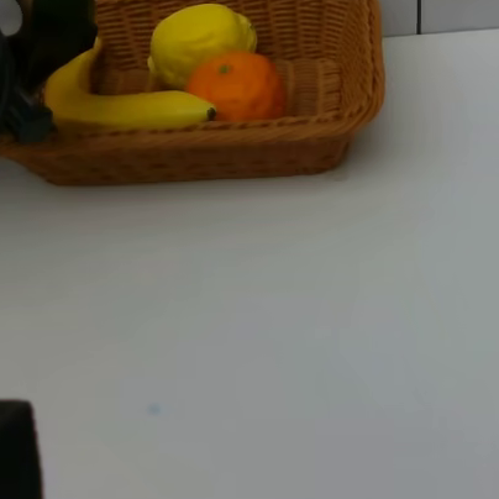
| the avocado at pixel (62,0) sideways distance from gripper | Left: 15.3 centimeters. |
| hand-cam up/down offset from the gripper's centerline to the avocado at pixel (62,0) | Up: 3.8 centimeters. |
